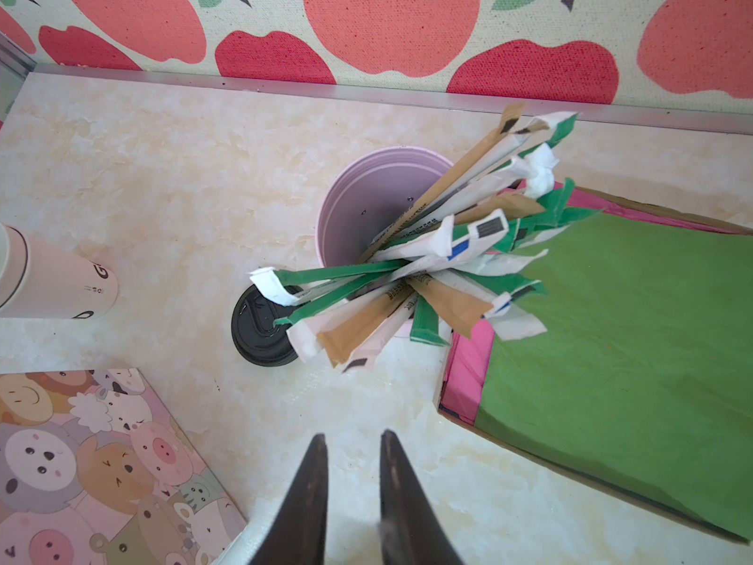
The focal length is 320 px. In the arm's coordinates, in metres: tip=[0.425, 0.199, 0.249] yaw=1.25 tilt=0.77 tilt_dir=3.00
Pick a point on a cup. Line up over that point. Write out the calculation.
Cup: pixel (1, 273)
Spot straight below the gripper: (390, 399)
Error right in the image ≈ -0.333 m
Error up in the image ≈ 0.096 m
Image right, in the arm's axes = (cos(yaw), sin(yaw)) = (cos(1.25), sin(1.25)) = (0.315, 0.949)
Image up, in the arm's axes = (-sin(yaw), cos(yaw)) = (-0.949, 0.315)
Move = error right × image right + error up × image up = -0.333 × (0.315, 0.949) + 0.096 × (-0.949, 0.315) = (-0.196, -0.286) m
Goal = tip + move = (0.425, 0.199) + (-0.196, -0.286) = (0.229, -0.087) m
Distance to move = √((-0.196)² + (-0.286)²) = 0.347 m
Lined up before moving (within 0.02 m)? 0.347 ≥ 0.02, so no
